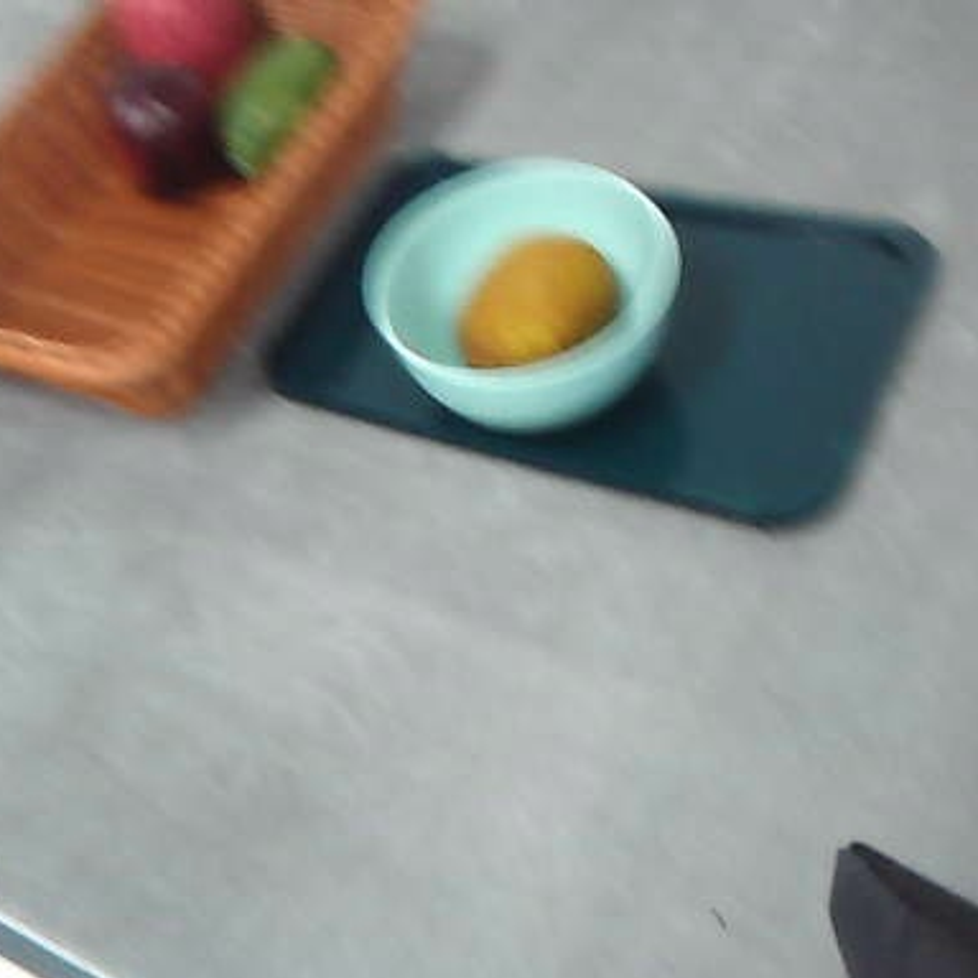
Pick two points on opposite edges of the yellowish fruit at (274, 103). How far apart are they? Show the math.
True size ≈ 4.0 cm
Edge pixels: (237, 76), (299, 122)
Apparent size = sqrt((299 - 237)^2 + (122 - 76)^2) = 77 px
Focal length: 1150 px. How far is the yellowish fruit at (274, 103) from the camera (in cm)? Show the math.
Depth = focal length * true size / apparent size = 1150 * 4.0 / 77 = 59.7 cm
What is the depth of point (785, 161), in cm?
54.1
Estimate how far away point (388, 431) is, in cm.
50.9
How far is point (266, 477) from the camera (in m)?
0.509
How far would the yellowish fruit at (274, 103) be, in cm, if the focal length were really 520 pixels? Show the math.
Depth = focal length * true size / apparent size = 520 * 4.0 / 77 = 27.0 cm
